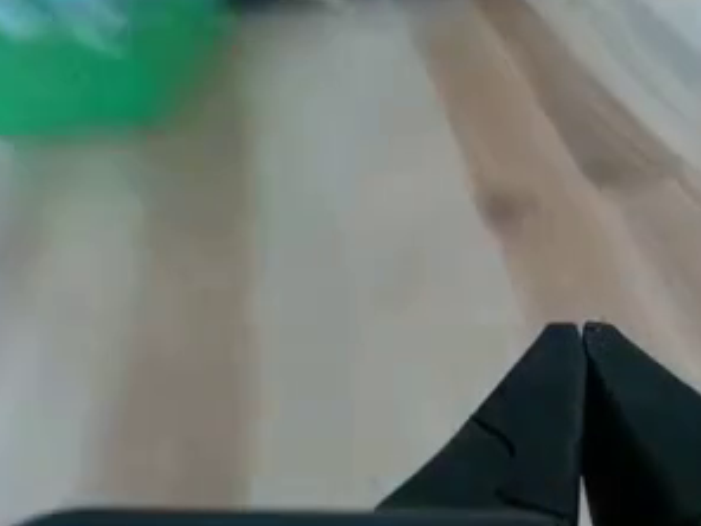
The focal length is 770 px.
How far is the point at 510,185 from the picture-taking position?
0.296 m

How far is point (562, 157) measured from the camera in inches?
11.97

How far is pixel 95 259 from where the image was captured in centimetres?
32.3

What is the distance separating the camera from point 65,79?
39.0 cm

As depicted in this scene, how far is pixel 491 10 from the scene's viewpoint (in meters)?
0.434

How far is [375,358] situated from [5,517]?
10.6cm

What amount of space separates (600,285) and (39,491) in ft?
0.567

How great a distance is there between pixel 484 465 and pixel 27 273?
29.1 centimetres

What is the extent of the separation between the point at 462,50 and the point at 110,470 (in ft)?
0.875

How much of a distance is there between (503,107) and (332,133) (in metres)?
0.079

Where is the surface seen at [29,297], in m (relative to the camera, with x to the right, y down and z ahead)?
(-0.115, 0.012, 0.313)

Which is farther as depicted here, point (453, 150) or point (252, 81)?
point (252, 81)

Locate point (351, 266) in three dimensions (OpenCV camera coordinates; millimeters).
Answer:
(2, 1, 281)

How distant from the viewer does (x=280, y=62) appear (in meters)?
0.435

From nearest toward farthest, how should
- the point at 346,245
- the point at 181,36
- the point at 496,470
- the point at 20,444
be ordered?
the point at 496,470
the point at 20,444
the point at 346,245
the point at 181,36

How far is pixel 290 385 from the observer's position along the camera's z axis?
0.797 ft

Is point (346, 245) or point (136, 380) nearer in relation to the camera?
point (136, 380)

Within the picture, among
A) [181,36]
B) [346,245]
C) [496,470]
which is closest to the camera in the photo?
[496,470]

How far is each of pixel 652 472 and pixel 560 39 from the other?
0.360 meters

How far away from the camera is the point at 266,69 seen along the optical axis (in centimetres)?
43.3

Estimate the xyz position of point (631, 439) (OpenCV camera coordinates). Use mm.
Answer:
(27, 17, 72)

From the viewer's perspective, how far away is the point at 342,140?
354 mm

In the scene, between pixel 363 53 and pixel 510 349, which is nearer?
pixel 510 349
